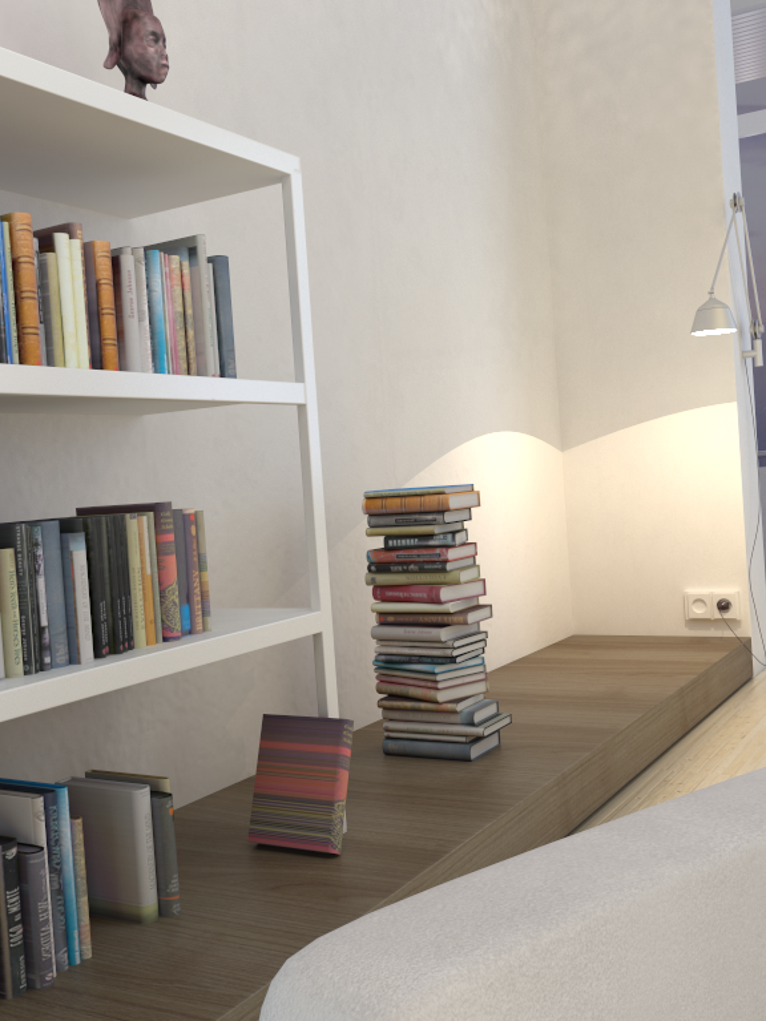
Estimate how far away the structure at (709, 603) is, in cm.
469.1
